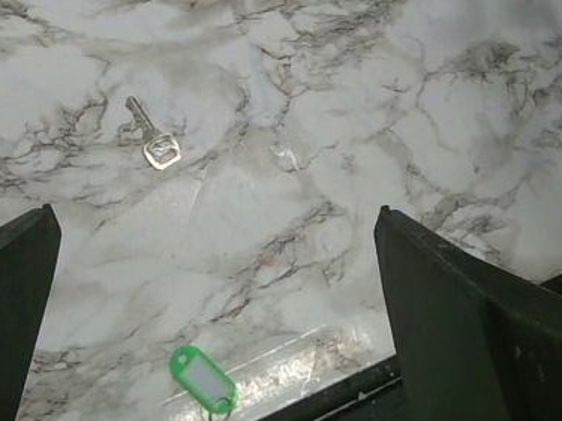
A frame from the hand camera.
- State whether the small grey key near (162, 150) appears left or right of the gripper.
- My answer: left.
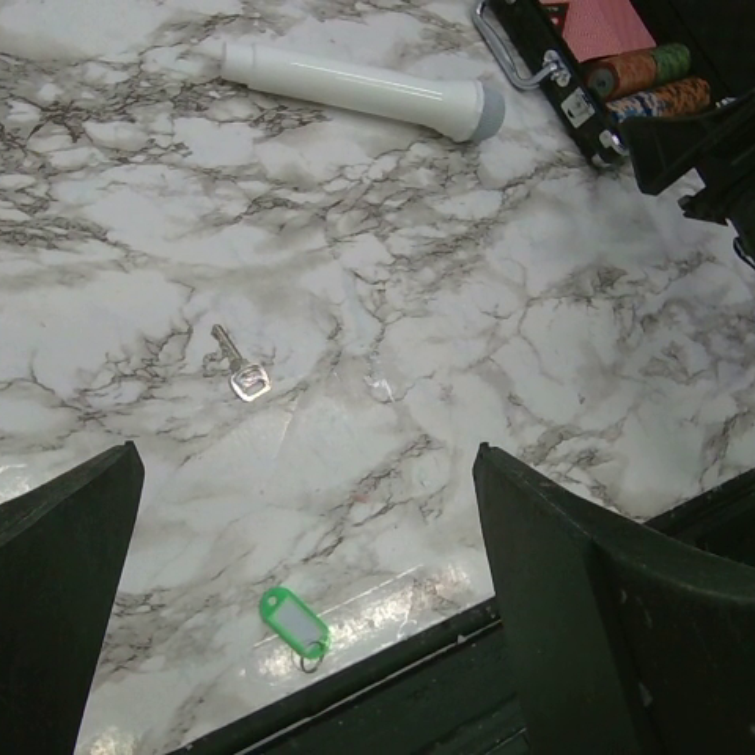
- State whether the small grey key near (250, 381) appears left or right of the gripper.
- My answer: left.
